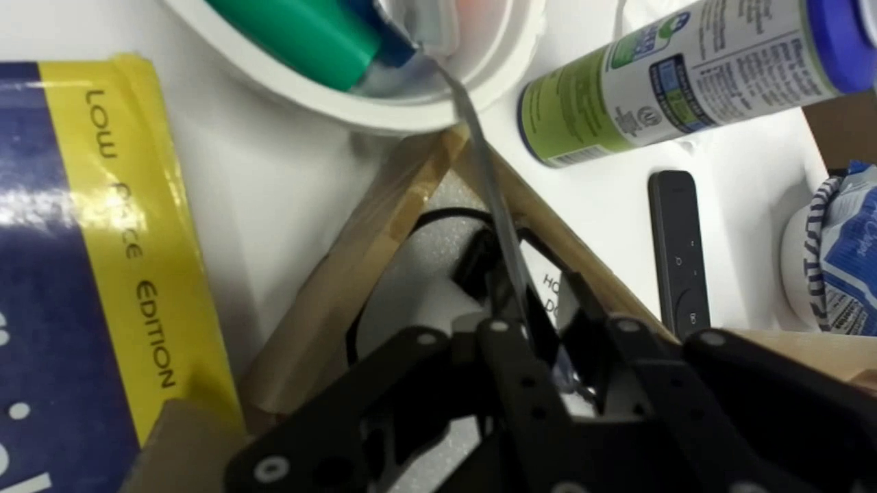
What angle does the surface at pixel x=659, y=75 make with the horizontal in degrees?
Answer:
~90 deg.
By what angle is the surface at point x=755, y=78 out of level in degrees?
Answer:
~90 deg.
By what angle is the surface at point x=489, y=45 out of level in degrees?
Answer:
~58 deg.
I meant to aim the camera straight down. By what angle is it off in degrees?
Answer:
~34 deg.
